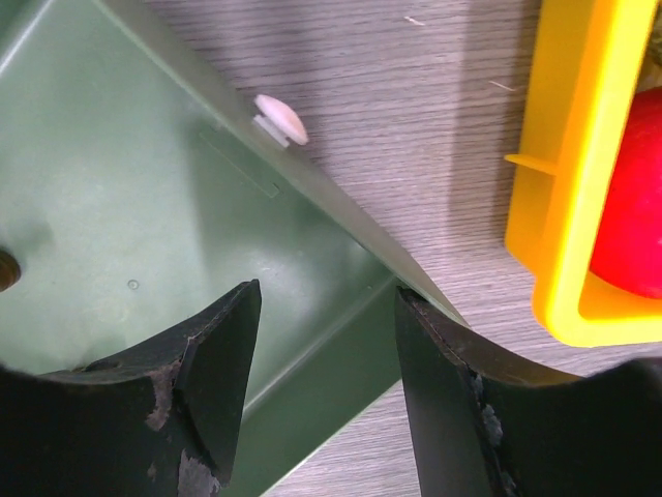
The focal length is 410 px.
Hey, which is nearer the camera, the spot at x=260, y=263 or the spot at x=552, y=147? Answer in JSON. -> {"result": "spot at x=552, y=147"}
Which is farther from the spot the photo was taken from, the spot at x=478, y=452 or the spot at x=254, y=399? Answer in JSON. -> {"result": "spot at x=254, y=399"}
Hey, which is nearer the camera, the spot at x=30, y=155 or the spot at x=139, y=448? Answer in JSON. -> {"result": "spot at x=139, y=448"}
